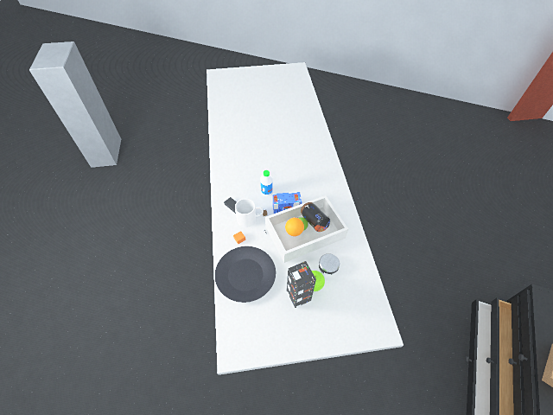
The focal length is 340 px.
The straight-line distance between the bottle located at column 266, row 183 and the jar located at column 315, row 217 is 1 ft.
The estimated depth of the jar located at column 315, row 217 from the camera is 5 ft.
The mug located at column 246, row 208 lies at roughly 5 ft from the camera.
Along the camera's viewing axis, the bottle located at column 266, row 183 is 5 ft out.
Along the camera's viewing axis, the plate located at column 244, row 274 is 5 ft out.
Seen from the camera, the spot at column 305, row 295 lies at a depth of 4 ft.
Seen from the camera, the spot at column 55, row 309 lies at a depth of 7 ft.
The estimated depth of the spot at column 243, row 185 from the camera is 5 ft.
